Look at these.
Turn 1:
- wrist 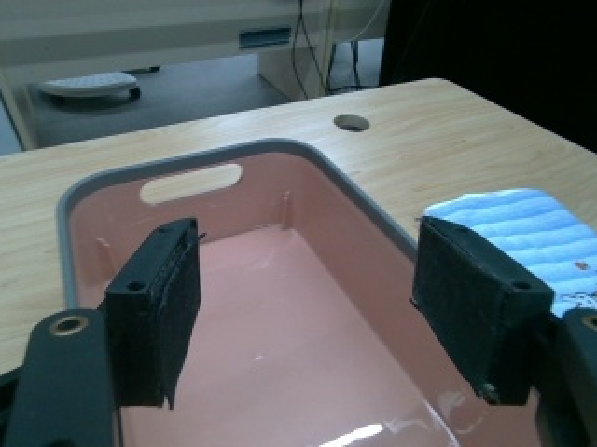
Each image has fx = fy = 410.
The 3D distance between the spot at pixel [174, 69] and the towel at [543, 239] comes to 2089 mm.
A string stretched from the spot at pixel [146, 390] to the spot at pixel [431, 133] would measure 546 mm.
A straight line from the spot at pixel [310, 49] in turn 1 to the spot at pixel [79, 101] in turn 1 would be 1054 mm long.
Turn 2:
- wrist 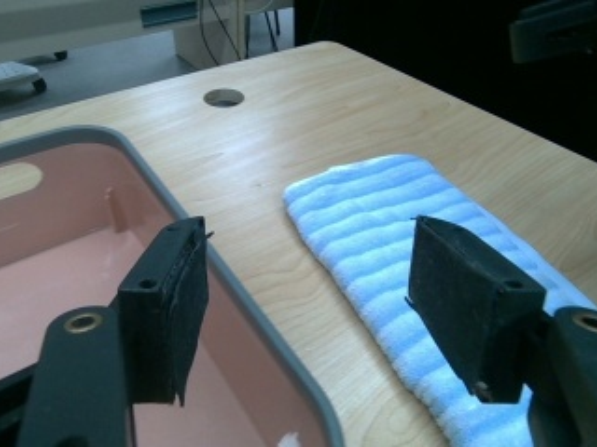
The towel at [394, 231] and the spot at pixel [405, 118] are 216 mm apart.
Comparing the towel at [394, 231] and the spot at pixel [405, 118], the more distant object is the spot at pixel [405, 118].
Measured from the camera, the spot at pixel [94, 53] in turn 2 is 1919 mm away.
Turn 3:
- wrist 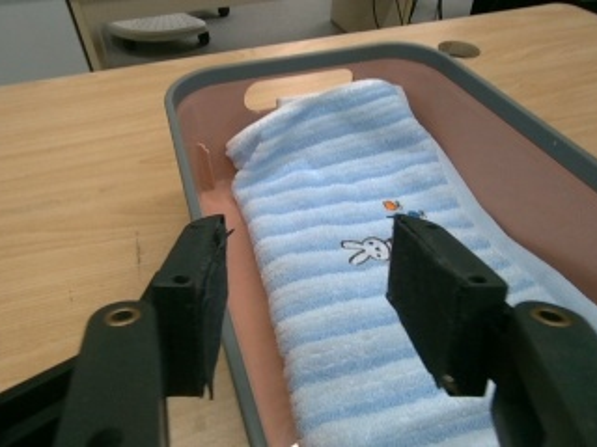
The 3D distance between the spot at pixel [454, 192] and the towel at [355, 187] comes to 66 mm.
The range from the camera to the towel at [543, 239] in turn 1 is 378 mm.
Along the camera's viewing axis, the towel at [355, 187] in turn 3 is 281 mm out.
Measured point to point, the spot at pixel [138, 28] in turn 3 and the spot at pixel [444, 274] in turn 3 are 1936 mm apart.
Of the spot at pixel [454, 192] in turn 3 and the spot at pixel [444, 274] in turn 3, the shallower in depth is the spot at pixel [444, 274] in turn 3.
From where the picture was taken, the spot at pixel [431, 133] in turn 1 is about 554 mm away.
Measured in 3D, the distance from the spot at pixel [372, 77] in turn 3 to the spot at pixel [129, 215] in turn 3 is 206 mm.
